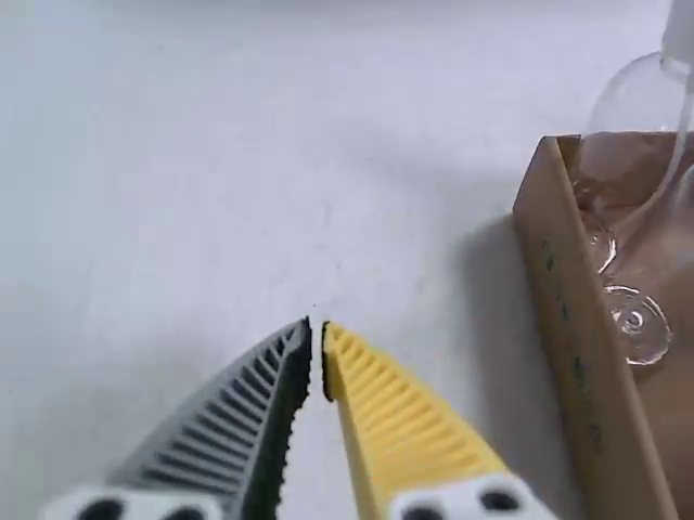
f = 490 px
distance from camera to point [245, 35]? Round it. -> 0.33 m
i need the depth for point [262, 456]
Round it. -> 0.09 m
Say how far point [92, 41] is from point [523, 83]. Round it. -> 0.29 m
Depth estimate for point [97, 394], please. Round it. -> 0.20 m
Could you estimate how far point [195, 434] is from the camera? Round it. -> 0.09 m
